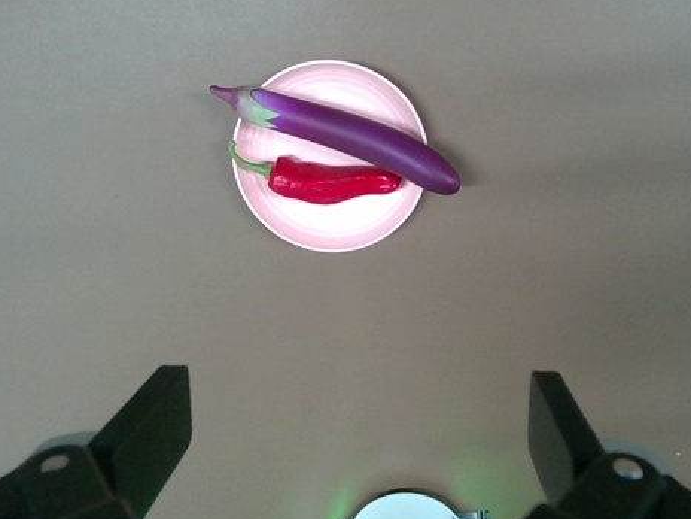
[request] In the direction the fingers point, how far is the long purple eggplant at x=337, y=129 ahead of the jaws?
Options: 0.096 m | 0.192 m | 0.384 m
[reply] 0.384 m
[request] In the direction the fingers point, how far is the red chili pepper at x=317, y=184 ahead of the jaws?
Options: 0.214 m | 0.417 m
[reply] 0.417 m
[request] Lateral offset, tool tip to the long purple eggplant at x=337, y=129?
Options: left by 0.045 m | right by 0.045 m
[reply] left by 0.045 m
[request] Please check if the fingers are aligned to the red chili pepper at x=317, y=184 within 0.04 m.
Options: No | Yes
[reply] No
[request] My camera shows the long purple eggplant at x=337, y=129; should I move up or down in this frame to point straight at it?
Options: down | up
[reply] up
